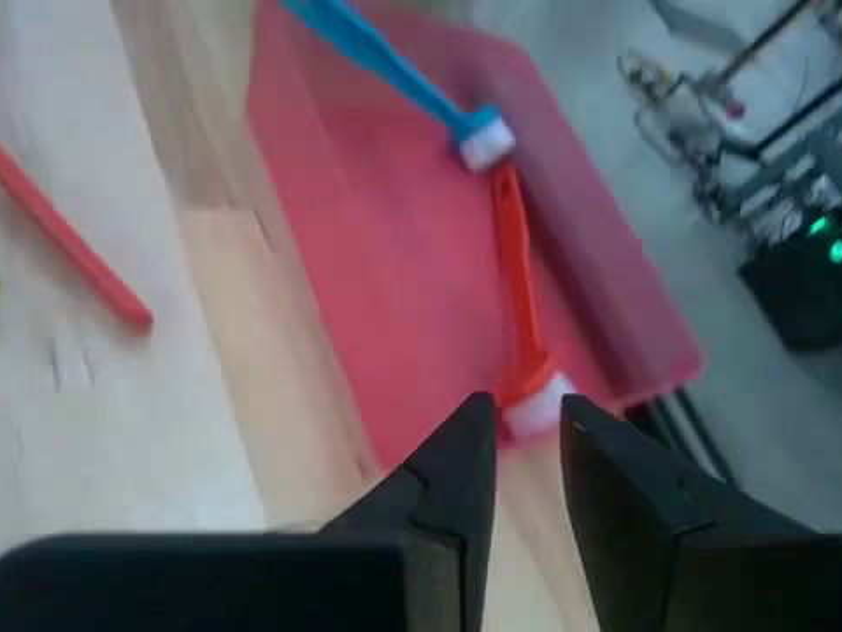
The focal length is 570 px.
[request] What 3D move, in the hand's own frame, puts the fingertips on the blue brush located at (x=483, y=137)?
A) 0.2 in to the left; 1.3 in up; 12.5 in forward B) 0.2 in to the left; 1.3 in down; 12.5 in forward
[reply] A) 0.2 in to the left; 1.3 in up; 12.5 in forward
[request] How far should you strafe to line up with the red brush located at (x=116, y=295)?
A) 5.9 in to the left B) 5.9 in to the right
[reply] A) 5.9 in to the left
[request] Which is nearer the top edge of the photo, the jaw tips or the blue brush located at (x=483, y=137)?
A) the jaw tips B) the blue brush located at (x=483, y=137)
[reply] B) the blue brush located at (x=483, y=137)
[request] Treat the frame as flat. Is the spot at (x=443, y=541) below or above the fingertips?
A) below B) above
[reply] A) below
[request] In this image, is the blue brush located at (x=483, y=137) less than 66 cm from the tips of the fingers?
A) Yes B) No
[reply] A) Yes
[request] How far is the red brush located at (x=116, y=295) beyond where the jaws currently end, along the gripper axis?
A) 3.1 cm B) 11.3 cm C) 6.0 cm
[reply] B) 11.3 cm
